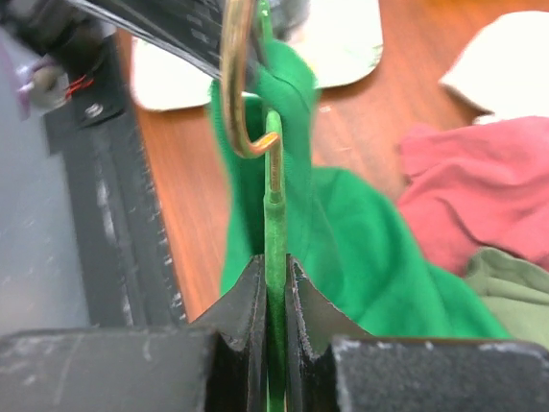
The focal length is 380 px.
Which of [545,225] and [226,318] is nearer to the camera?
[226,318]

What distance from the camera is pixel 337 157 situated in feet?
1.396

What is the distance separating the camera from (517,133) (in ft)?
1.072

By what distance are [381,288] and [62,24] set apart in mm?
450

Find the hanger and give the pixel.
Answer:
(273, 217)

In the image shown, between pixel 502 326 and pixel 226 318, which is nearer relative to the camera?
pixel 226 318

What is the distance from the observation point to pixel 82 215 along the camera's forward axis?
469mm

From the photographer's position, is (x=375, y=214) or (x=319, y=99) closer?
(x=375, y=214)

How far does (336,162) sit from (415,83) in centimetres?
12.9

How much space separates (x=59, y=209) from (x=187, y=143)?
0.600 ft

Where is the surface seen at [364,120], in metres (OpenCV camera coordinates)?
(0.102, -0.097, 0.430)

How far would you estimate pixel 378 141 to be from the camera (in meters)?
0.420

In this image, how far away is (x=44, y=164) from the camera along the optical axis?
1.641 ft

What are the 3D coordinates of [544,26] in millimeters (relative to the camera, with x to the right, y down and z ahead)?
(265, -176, 368)

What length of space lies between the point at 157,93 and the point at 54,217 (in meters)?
0.204

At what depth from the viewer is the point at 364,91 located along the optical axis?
0.440 meters

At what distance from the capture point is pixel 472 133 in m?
0.354

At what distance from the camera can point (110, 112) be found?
49.7cm
